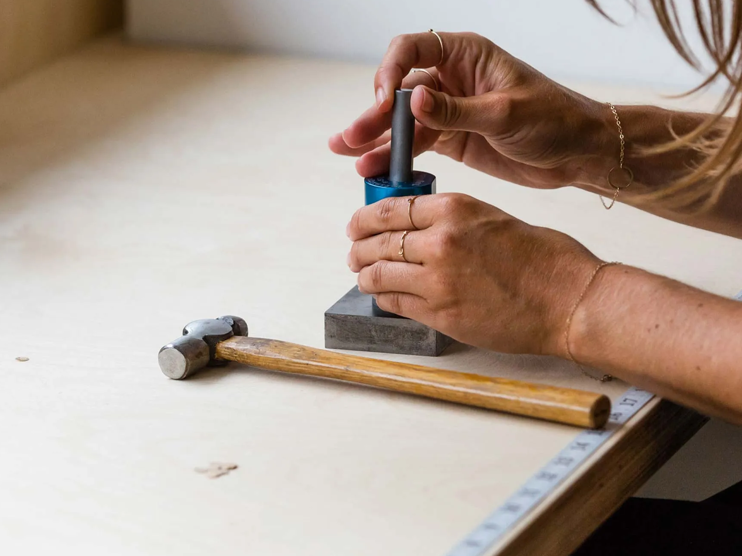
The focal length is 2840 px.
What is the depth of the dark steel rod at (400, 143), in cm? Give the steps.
Edges: (404, 89), (400, 183)
Actual span parallel to the image plane ~ 6.6 cm
Span in pixels = sqrt((404 - 400)**2 + (183 - 89)**2) = 94 px
Distance from the camera = focal length * actual span / span in pixels = 2840 * 6.6 / 94 = 199.4 cm
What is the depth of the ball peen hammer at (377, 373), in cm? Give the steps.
Edges: (166, 344), (605, 395)
Actual span parallel to the image plane ~ 29.7 cm
Span in pixels = sqrt((605 - 166)**2 + (395 - 344)**2) = 442 px
Distance from the camera = focal length * actual span / span in pixels = 2840 * 29.7 / 442 = 190.8 cm
